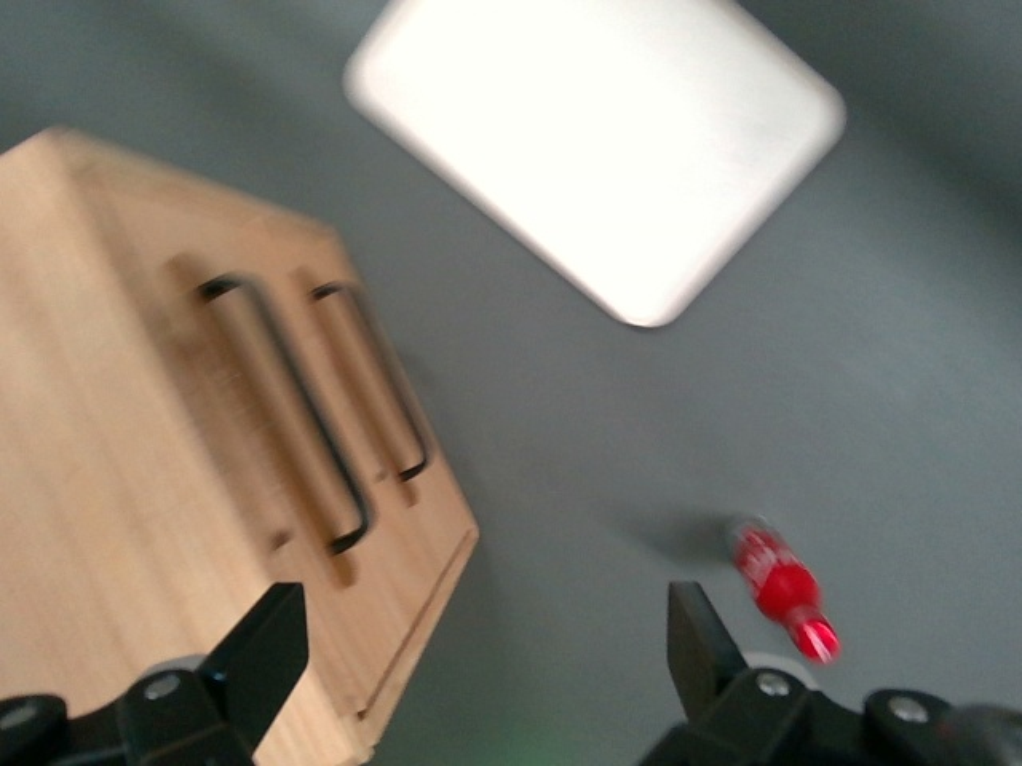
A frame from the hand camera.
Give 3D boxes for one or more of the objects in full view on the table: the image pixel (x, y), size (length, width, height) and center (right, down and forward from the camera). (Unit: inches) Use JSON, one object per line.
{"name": "red bottle", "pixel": [780, 584], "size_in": [2.0, 1.9, 6.5], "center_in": [8.9, 6.5, 20.5]}

